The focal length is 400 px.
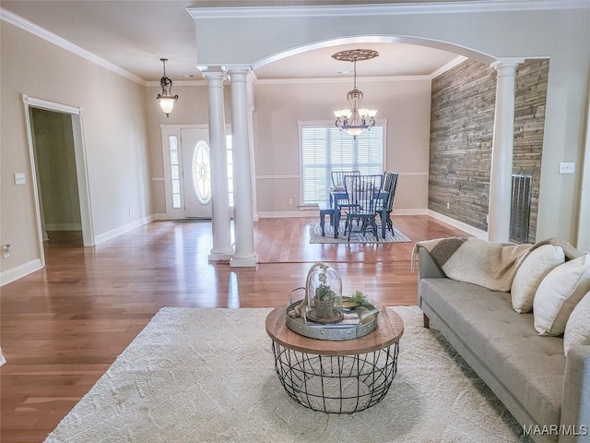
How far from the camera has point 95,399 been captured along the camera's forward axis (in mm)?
2186

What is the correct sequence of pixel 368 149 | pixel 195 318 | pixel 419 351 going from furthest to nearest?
pixel 368 149, pixel 195 318, pixel 419 351

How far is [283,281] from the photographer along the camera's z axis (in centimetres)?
426

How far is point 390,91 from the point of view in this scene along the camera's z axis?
8344mm

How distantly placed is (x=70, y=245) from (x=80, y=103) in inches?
85.1

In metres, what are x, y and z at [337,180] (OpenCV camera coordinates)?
(0.89, -0.85, 8.27)

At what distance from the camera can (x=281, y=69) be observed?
291 inches

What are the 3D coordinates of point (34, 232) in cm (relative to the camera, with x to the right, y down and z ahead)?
(-315, 13, 484)

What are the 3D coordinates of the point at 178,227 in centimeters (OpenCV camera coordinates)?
(-226, 12, 773)

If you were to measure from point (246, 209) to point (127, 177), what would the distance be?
3.77 meters

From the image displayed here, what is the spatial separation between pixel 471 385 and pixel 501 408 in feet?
0.70

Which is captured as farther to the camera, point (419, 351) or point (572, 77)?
point (572, 77)

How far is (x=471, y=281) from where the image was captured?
2654 millimetres

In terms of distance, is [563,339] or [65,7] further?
[65,7]

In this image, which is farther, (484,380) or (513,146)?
(513,146)

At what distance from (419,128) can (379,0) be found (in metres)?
4.71

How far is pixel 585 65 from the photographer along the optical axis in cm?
421

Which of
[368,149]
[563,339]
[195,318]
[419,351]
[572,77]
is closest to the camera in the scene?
[563,339]

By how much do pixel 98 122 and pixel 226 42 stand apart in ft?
10.6

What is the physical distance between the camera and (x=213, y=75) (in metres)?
4.77

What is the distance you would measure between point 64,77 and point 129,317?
3.97 m

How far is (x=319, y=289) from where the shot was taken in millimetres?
2029

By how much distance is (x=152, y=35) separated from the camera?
5.19m
